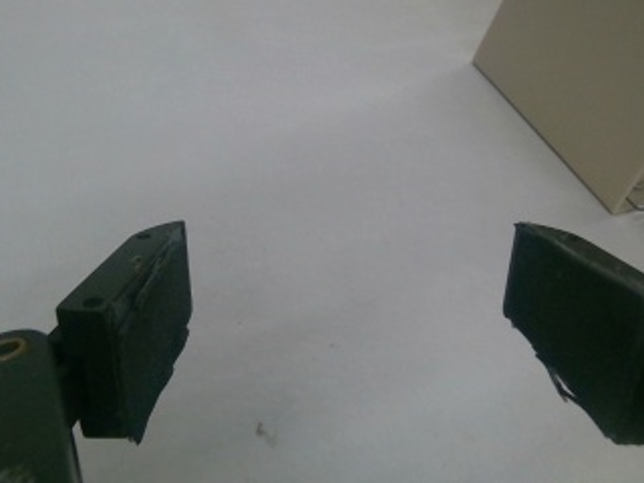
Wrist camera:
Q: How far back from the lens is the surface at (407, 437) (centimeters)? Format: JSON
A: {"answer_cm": 14.5}
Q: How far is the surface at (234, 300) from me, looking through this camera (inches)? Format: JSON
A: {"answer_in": 6.3}
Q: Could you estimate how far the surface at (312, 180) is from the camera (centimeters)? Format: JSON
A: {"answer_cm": 20.2}
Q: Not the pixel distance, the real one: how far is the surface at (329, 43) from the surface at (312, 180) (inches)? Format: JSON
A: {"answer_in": 4.6}
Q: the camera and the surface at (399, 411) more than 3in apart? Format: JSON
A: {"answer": true}
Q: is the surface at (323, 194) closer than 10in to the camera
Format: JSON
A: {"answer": true}
